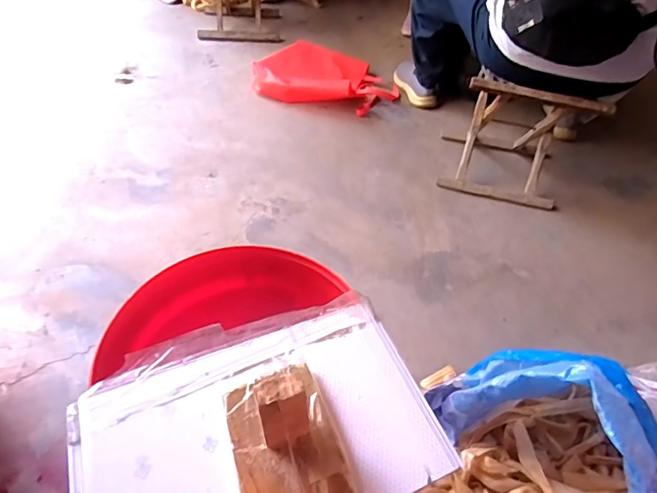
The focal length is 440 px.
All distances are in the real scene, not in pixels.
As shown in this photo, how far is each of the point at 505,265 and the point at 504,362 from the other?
1.496 ft

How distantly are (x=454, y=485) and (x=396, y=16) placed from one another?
1.855m

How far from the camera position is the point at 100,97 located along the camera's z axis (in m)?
1.369

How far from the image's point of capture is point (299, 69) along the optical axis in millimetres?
1440

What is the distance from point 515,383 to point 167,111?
1.229 metres

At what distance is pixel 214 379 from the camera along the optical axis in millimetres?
429

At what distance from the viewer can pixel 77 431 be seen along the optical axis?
38.9 centimetres

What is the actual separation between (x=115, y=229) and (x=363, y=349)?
77.4 centimetres

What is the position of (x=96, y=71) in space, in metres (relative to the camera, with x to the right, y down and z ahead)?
(-0.771, -0.580, 1.458)

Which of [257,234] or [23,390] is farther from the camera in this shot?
[257,234]

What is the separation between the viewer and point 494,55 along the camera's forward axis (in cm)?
100.0

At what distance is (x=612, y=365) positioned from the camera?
476mm

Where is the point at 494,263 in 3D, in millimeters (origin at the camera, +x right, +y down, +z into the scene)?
(386, 40, 1023)

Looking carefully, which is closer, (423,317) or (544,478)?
(544,478)

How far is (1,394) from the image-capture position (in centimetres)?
74.3

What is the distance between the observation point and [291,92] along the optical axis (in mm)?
1379

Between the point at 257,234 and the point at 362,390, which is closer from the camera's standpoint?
the point at 362,390

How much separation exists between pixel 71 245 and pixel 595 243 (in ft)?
4.029

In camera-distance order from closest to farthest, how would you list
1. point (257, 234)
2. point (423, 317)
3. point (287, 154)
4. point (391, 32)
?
1. point (423, 317)
2. point (257, 234)
3. point (287, 154)
4. point (391, 32)

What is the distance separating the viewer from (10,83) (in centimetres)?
133.5

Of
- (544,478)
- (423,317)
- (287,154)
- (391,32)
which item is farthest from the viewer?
(391,32)

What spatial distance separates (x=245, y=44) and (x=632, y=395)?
163.0 centimetres

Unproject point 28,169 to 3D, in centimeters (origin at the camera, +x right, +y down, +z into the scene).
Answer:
(-74.4, -19.2, 108.7)
